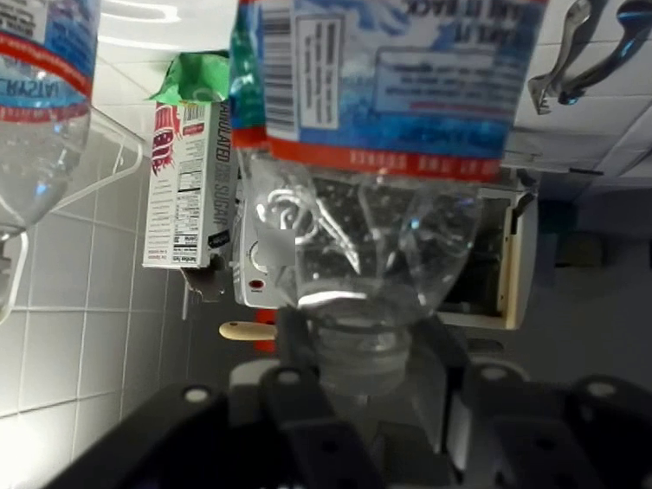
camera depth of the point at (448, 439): 6 inches
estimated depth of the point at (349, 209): 5 inches
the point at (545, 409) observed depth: 4 inches
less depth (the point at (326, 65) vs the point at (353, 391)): the point at (326, 65)
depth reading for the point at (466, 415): 5 inches
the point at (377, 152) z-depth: 5 inches
